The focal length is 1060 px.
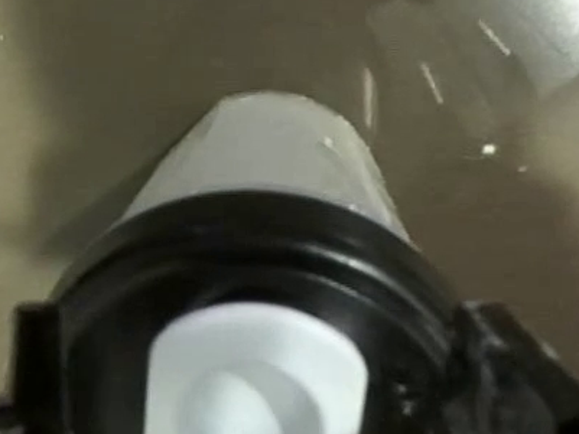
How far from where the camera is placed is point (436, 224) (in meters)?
0.35

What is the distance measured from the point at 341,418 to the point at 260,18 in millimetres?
171

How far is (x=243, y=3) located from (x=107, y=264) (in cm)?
15.7

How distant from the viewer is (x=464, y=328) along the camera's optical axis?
0.546 ft

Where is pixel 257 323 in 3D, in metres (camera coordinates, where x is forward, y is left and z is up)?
(0.180, 0.006, -0.018)

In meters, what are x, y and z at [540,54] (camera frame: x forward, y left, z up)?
(0.332, -0.070, 0.047)

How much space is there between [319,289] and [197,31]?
0.534 ft

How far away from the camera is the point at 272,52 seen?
33.0 centimetres

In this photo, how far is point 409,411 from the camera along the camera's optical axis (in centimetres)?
18.9

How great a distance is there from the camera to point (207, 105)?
0.34m

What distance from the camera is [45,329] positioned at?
146mm

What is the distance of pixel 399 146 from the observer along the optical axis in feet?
1.12

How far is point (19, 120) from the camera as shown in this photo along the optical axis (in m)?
0.34

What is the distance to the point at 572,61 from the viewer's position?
0.33 m

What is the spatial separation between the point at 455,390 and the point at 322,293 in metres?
0.03

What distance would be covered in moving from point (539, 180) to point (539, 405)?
0.21 metres

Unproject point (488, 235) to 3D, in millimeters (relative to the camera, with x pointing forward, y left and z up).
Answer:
(351, -60, -6)

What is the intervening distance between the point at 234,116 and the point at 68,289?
12.3 centimetres
